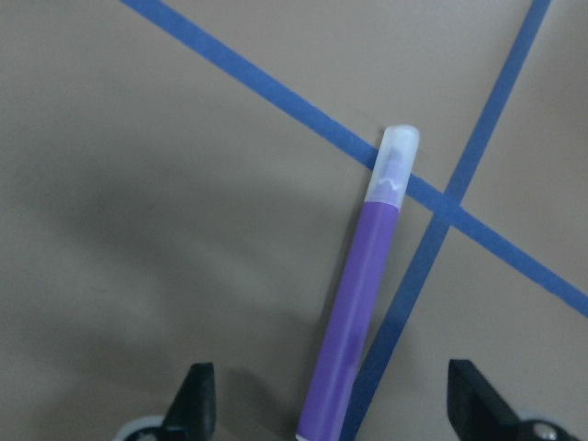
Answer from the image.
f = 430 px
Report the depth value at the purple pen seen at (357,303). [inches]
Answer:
Depth: 6.7 in.
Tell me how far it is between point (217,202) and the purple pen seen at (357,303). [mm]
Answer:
That's roughly 69 mm.
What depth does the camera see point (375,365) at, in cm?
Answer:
Close to 17.5 cm.
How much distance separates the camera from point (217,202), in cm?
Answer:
16.6 cm from the camera.
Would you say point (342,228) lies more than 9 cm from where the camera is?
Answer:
yes
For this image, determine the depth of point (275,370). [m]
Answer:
I'd say 0.163 m.
